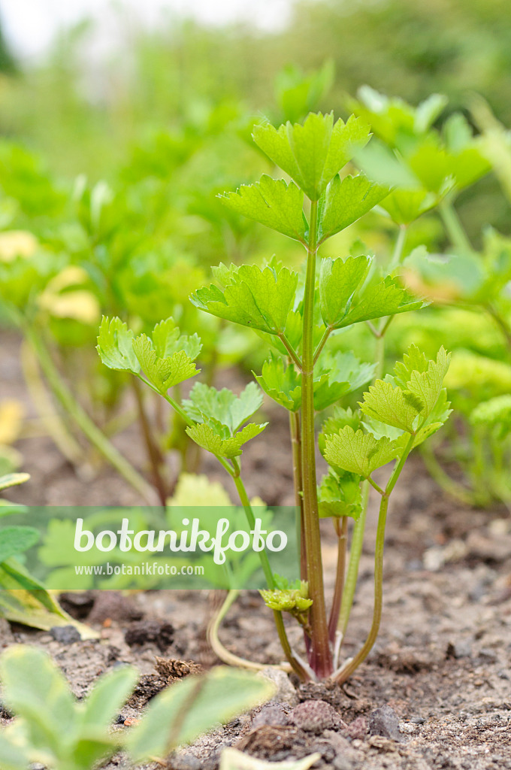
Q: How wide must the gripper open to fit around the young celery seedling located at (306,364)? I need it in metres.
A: Best guess: 0.121 m.
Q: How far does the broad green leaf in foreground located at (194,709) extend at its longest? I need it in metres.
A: Looks like 0.042 m.
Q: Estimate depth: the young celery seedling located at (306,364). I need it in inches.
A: Around 11.7 in.
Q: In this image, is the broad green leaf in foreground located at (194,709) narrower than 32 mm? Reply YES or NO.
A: YES
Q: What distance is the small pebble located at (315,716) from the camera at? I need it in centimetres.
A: About 29.8 cm from the camera.
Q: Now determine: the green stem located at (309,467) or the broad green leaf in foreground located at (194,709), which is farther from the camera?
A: The green stem lies farther out.
